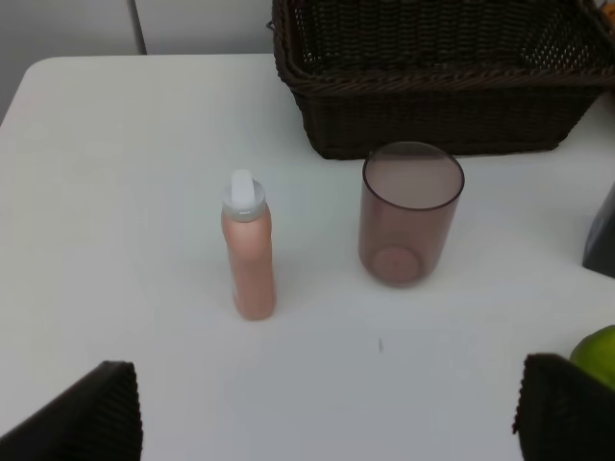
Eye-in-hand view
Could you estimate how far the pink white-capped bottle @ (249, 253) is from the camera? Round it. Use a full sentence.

In camera coordinates, the pink white-capped bottle @ (249, 253) has a depth of 38 centimeters.

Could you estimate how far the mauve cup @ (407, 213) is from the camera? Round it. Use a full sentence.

In camera coordinates, the mauve cup @ (407, 213) has a depth of 38 centimeters.

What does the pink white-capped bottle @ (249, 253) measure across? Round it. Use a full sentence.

The breadth of the pink white-capped bottle @ (249, 253) is about 3 centimeters.

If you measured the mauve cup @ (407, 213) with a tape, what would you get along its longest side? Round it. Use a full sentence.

A ruler laid along the mauve cup @ (407, 213) would read about 11 centimeters.

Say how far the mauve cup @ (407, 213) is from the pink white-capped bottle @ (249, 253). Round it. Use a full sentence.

Measured point to point, the mauve cup @ (407, 213) and the pink white-capped bottle @ (249, 253) are 11 centimeters apart.

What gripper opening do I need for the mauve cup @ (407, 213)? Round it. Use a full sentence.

The mauve cup @ (407, 213) is roughly 6 centimeters across.

